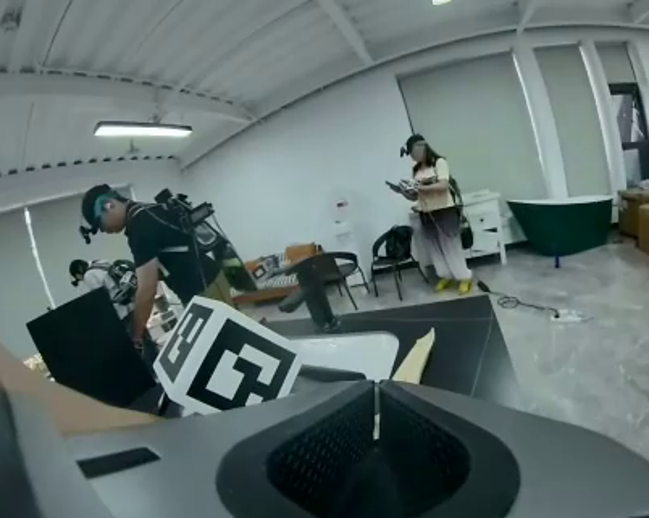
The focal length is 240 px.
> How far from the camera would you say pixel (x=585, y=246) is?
1.62 meters
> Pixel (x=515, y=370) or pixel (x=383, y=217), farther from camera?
pixel (x=383, y=217)
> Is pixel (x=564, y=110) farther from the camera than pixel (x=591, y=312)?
yep
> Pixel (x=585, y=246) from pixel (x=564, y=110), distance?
1.73 meters
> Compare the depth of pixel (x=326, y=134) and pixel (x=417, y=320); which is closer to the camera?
pixel (x=417, y=320)
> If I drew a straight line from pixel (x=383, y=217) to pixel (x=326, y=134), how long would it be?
1.35 meters
